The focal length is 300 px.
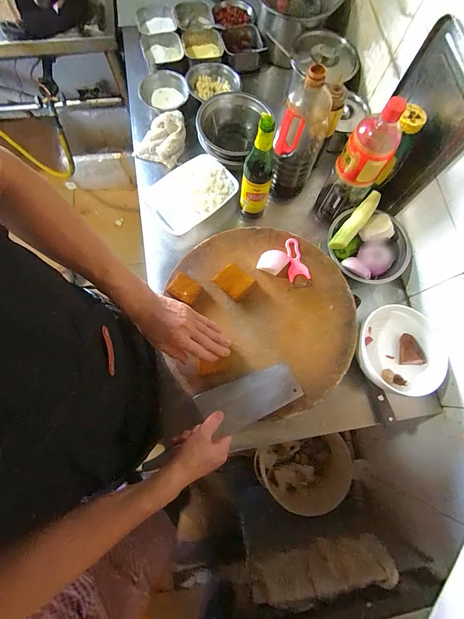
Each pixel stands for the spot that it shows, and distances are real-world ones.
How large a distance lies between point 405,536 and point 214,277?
1.057 m

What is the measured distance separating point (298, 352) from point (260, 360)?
0.076m

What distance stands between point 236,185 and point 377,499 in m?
1.161

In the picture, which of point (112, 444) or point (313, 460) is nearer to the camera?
point (112, 444)

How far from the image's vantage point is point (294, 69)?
811 mm

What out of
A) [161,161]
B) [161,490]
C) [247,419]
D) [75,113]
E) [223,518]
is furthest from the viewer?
[75,113]

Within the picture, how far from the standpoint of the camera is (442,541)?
2.926ft

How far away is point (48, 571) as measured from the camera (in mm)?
330

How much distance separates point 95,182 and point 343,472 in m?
1.802

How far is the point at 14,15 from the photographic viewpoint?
835mm

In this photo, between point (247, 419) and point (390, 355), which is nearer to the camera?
point (247, 419)

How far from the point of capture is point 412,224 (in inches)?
26.39

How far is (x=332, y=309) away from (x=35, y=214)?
0.528 m

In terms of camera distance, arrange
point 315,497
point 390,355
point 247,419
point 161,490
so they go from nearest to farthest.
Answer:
point 161,490, point 247,419, point 390,355, point 315,497

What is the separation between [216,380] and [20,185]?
420 mm

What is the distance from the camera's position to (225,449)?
1.628 feet

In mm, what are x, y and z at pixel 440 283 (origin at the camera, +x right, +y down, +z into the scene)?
(431, -54, 619)

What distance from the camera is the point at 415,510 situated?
0.981 meters

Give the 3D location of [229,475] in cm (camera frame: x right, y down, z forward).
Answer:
(-1.4, 79.9, 143.7)

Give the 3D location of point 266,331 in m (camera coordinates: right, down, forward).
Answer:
(0.068, 0.043, 0.595)

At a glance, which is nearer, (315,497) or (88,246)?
(88,246)

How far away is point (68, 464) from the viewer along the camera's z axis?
0.387 meters

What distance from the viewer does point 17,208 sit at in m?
0.393
